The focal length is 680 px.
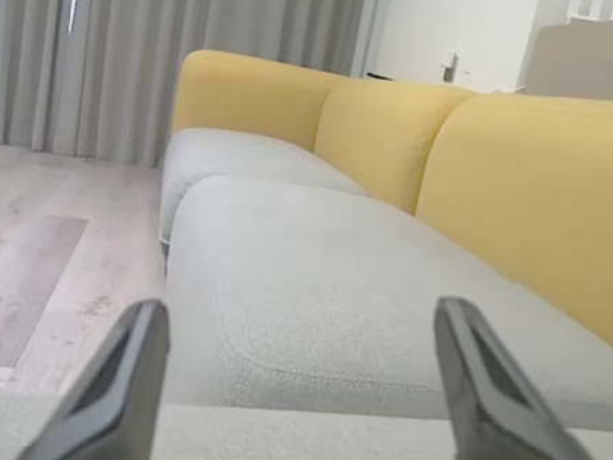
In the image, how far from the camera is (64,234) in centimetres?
211.0

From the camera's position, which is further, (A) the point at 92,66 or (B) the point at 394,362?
(A) the point at 92,66

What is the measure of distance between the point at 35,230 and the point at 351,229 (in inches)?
51.51

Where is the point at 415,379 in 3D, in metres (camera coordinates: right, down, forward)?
(0.111, 0.153, 0.681)

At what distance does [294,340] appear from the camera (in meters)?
0.693

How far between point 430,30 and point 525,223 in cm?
165.3

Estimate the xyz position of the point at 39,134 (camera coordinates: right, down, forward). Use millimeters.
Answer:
(-1403, -501, 3534)

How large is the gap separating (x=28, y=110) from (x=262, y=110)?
1412 millimetres

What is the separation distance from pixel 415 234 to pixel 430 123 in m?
0.586

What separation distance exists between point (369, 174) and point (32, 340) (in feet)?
3.712

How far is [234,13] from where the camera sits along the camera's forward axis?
141.86 inches

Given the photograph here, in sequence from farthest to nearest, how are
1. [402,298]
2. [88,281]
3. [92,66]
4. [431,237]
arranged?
1. [92,66]
2. [88,281]
3. [431,237]
4. [402,298]

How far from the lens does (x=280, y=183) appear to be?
1.582m

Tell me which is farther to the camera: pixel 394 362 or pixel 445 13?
pixel 445 13

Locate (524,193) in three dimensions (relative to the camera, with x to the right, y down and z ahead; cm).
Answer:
(41.6, -6.9, 130.1)

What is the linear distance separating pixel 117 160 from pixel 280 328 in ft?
10.278

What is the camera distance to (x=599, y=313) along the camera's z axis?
1010 millimetres

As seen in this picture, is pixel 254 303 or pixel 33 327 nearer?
pixel 254 303

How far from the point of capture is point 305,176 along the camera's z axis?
1.866 meters

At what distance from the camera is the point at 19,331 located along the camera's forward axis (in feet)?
4.498

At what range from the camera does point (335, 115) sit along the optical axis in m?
2.646

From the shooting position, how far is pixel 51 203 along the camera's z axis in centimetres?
246.5

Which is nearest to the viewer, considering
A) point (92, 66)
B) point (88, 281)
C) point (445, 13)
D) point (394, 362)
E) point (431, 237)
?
point (394, 362)
